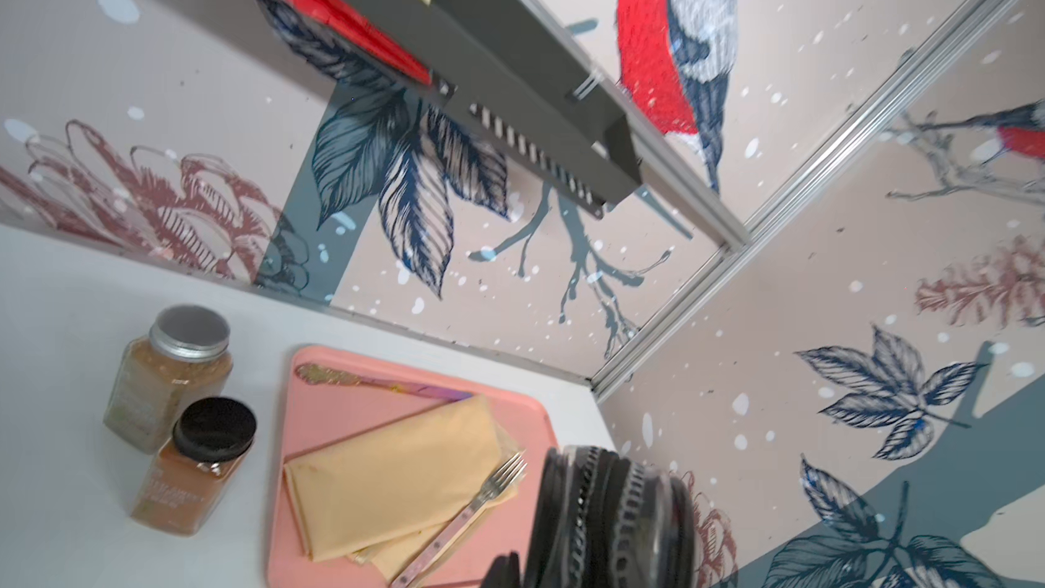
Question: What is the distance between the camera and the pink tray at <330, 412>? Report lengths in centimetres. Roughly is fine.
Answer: Approximately 46 cm

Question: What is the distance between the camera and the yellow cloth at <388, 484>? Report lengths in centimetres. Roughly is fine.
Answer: Approximately 44 cm

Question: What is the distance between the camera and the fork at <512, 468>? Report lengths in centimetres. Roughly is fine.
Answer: Approximately 56 cm

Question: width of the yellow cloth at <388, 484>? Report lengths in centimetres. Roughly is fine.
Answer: Approximately 13 cm

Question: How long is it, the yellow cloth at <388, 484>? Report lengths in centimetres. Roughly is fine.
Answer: Approximately 28 cm

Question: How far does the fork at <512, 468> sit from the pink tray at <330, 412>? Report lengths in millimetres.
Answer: Approximately 229 mm

